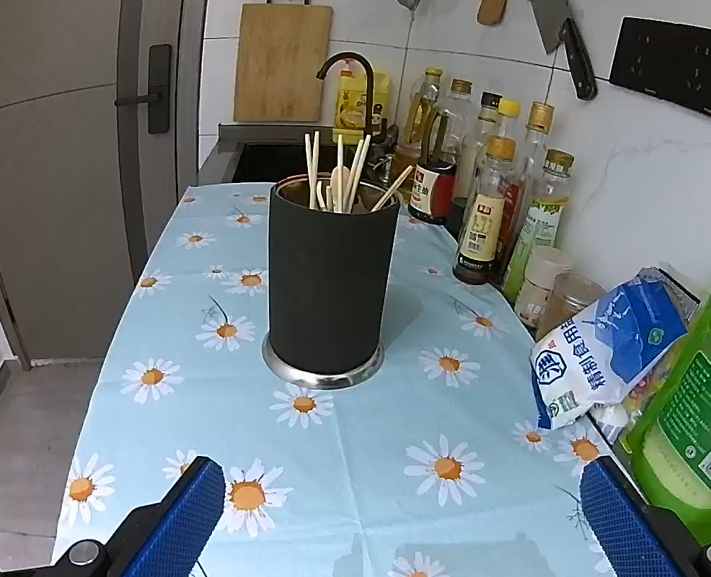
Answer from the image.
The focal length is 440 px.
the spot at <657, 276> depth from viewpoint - 36.1 centimeters
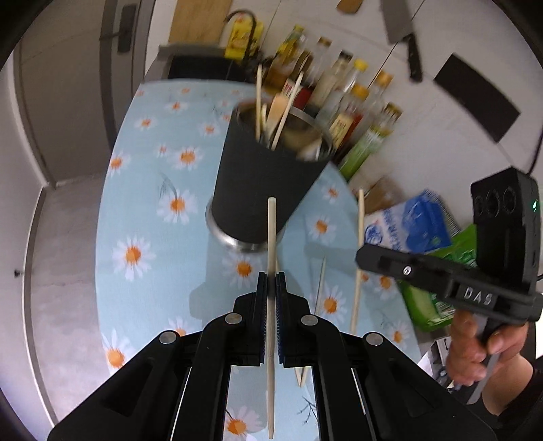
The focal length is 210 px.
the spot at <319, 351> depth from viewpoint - 6.2 centimeters
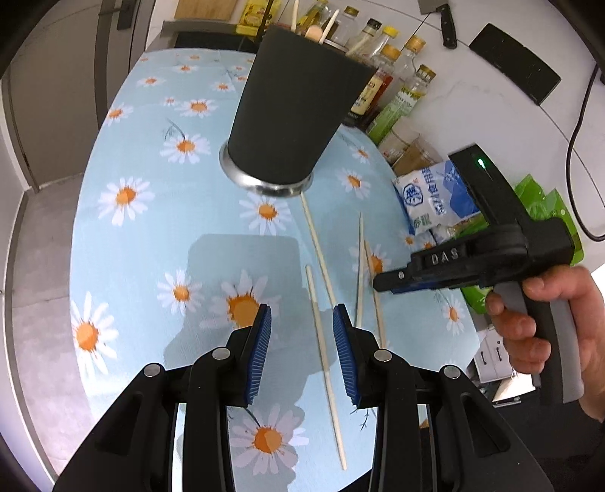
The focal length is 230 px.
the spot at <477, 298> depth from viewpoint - 29.9 centimeters
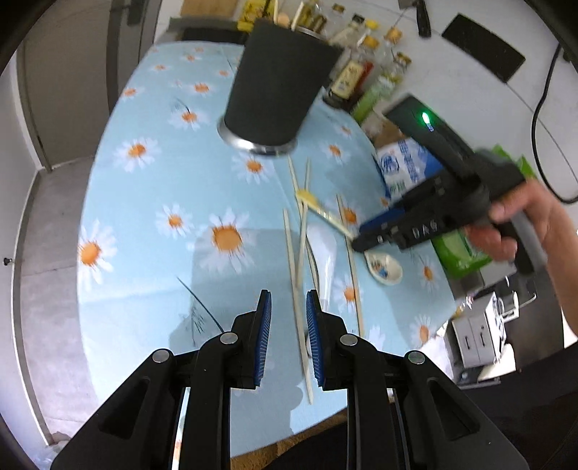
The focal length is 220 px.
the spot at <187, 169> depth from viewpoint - 21.9 centimeters
